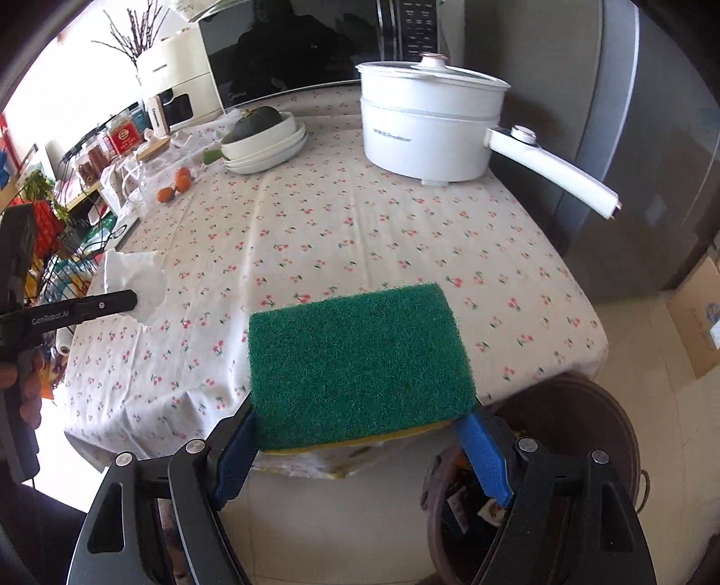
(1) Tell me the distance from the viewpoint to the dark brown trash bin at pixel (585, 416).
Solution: Around 23.6cm
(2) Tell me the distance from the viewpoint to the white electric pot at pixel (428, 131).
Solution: Around 29.6cm
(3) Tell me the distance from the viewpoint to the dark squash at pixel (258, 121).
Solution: Around 37.8cm
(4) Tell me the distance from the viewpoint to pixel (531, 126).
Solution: Around 37.1cm
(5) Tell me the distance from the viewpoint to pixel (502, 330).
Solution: Around 23.1cm
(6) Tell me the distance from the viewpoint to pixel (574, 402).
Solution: Around 23.9cm
